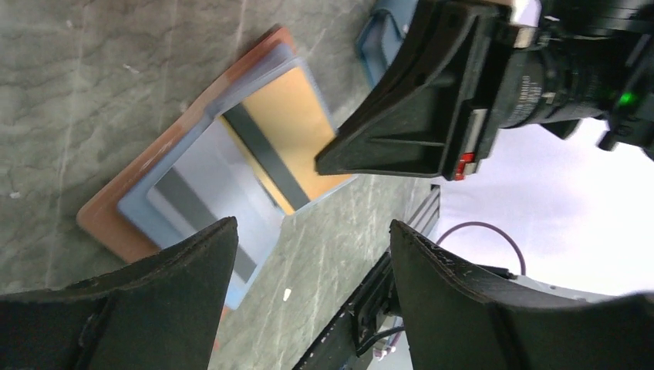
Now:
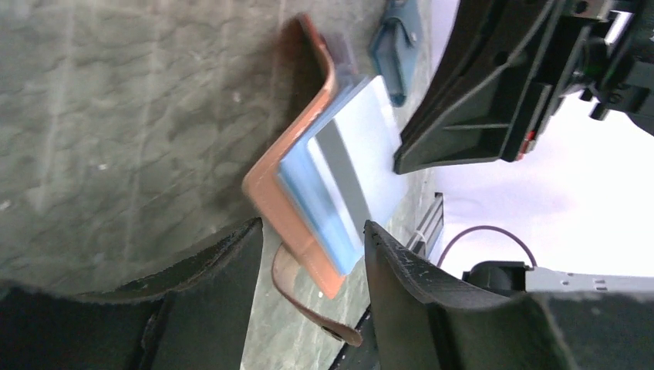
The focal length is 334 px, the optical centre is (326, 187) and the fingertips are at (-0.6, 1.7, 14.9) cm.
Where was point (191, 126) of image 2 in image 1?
[126, 143]
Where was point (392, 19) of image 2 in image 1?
[382, 11]
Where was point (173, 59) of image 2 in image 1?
[102, 76]
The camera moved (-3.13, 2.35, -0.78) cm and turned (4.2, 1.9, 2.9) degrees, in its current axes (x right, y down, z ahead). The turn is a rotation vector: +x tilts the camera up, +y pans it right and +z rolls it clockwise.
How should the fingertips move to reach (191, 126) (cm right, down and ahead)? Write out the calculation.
In image 1: (126, 143)
Lens distortion: small
Corrected for the turn = (126, 143) rotated by (-4.2, -1.9, -2.9) degrees = (110, 178)
Disparity in x = 110 - 191 = -81 px
Pixels from centre = 110 - 326 = -216 px
Depth = (focal length * move right - pixels from centre * move ahead) / disparity = (334 * (-3.13) - (-216) * (-0.78)) / (-81) = (-1045.42 - 168.48) / (-81) = -1213.9 / (-81) = 15.0 cm
Right of the camera = (x - centre x) * depth / focal length = (191 - 326) * 15.0 / 334 = -6.1 cm
Down from the camera = (y - centre y) * depth / focal length = (126 - 187) * 15.0 / 334 = -2.7 cm
From the fingertips = (right, down, depth) - fingertips = (-6.1, -2.7, 15.0) - (-0.6, 1.7, 14.9) = (-5.5, -4.4, 0.1) cm
Is that point where the fingertips would close? no
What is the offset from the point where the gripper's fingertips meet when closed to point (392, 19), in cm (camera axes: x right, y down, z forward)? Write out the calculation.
In image 1: (382, 11)
Lens distortion: small
Corrected for the turn = (382, 11) rotated by (-4.2, -1.9, -2.9) degrees = (361, 40)
Disparity in x = 361 - 392 = -31 px
Pixels from centre = 361 - 326 = 35 px
Depth = (focal length * move right - pixels from centre * move ahead) / disparity = (334 * (-3.13) - 35 * (-0.78)) / (-31) = (-1045.42 - (-27.3)) / (-31) = -1018.12 / (-31) = 32.8 cm
Right of the camera ~ 6.6 cm
Down from the camera ~ -16.6 cm
From the fingertips = (right, down, depth) - fingertips = (6.6, -16.6, 32.8) - (-0.6, 1.7, 14.9) = (7.2, -18.3, 17.9) cm
Is that point where the fingertips would close? no
